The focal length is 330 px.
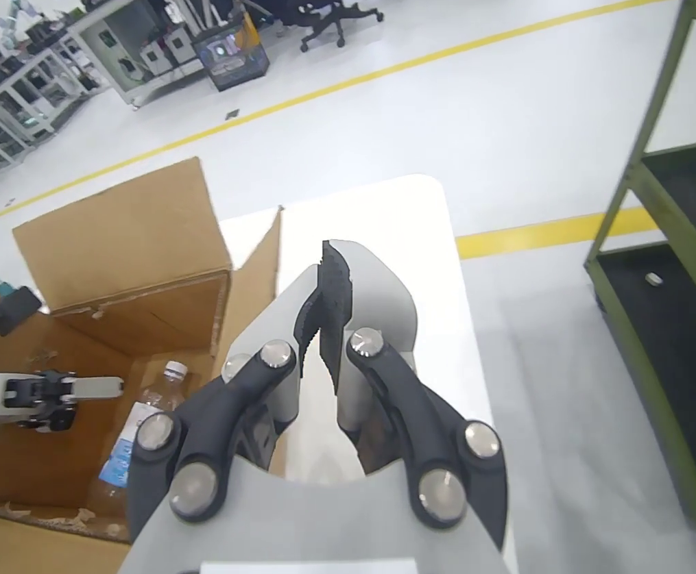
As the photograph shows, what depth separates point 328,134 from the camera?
5.868 feet

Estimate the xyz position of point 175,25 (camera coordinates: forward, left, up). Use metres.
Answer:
(2.636, 1.559, 2.356)

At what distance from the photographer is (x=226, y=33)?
7.482 ft

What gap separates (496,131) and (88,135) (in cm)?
386.3

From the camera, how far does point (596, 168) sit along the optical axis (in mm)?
1185

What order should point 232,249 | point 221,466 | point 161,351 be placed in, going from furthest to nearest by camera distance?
point 232,249
point 161,351
point 221,466

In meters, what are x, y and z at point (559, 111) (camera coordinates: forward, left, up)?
(1.383, -0.912, 0.751)

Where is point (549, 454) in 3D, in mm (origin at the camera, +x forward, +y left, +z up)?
(807, -477, -401)

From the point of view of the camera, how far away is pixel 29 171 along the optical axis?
3.135 meters

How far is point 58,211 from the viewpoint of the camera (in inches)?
14.20

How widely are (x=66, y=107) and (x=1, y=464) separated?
5.221m

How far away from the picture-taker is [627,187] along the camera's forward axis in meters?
0.657

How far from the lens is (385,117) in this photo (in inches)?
67.72

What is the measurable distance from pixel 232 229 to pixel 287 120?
1679 millimetres

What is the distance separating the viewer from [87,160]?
273.2cm

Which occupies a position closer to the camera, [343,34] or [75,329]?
[75,329]

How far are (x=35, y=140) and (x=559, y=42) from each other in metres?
5.351

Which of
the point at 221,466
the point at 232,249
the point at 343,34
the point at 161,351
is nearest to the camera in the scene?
the point at 221,466

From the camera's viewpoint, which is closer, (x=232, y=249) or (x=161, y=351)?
(x=161, y=351)

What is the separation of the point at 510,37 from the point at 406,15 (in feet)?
3.113

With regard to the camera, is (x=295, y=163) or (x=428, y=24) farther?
(x=428, y=24)

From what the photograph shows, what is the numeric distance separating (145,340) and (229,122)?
223.8 cm

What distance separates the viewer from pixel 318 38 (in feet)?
8.418
